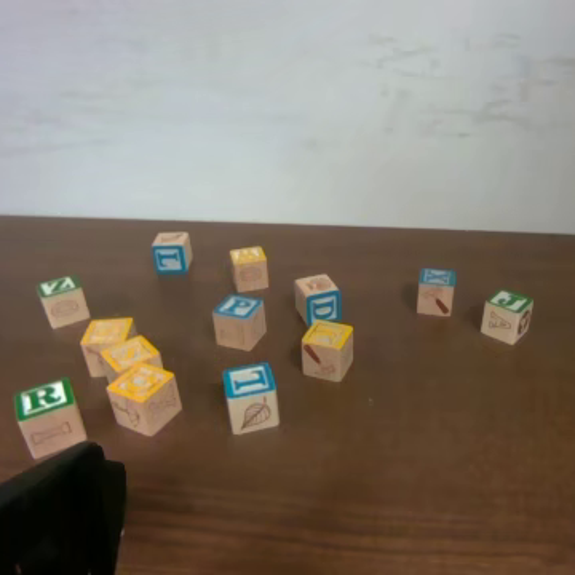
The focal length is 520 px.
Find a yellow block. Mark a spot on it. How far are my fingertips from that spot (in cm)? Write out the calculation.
Where the fingertips would meet: pixel (361, 476), depth: about 9.5 cm
Yellow block: pixel (326, 334), depth: about 37.5 cm
Ahead = object depth - fingertip depth = 37.5 - 9.5 = 28.0 cm
Right of the fingertips: about -2.6 cm
Down from the fingertips: about 0.0 cm
Total distance = sqrt(ahead^2 + right^2 + down^2) = sqrt(28.0^2 + (-2.6)^2 + 0.0^2) = 28.1 cm
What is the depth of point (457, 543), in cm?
26.9
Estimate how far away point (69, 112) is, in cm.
57.9
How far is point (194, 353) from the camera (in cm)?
40.6
